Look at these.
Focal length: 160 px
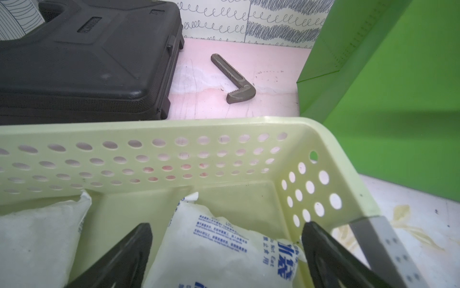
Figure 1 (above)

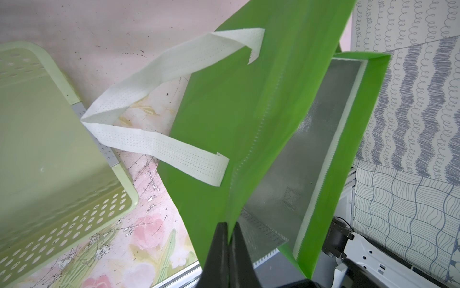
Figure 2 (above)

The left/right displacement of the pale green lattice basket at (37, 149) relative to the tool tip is 0.277 meters left.
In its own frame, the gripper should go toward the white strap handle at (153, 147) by 0.064 meters left and 0.020 meters up.
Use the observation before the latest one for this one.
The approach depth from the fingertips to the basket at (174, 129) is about 0.035 meters.
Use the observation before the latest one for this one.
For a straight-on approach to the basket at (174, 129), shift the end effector 0.035 meters left and 0.046 meters up.
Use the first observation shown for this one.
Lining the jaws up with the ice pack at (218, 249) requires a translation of 0.006 meters left and 0.020 meters down.
